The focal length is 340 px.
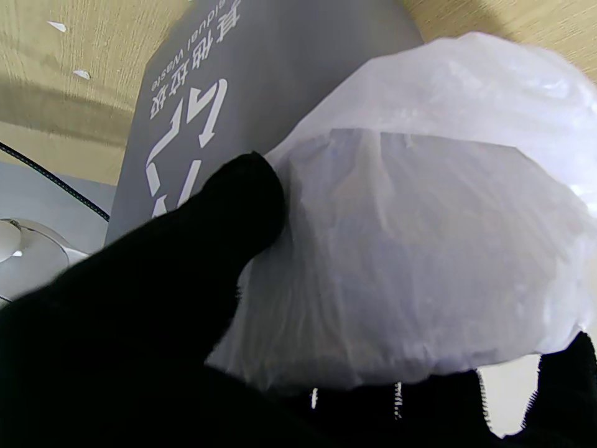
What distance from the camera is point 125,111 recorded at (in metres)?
0.42

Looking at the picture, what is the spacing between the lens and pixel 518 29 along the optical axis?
24.3 centimetres

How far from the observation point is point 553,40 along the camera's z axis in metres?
0.25

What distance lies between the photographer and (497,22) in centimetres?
24.0

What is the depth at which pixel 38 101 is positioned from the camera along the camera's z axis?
0.43 m

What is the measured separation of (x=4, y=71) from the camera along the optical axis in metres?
0.38

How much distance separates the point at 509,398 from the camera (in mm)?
312
